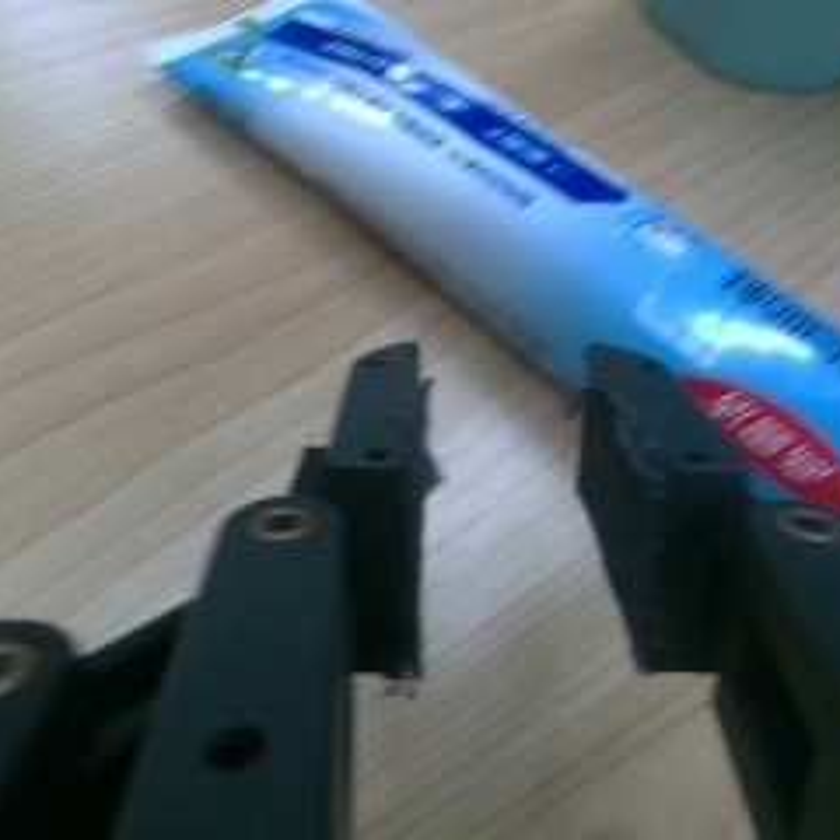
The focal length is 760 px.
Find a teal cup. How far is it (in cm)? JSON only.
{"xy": [782, 43], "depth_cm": 19.8}
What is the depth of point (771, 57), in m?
0.201
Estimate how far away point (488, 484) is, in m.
0.148
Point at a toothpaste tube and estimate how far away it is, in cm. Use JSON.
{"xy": [582, 271], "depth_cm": 13.5}
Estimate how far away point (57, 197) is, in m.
0.173
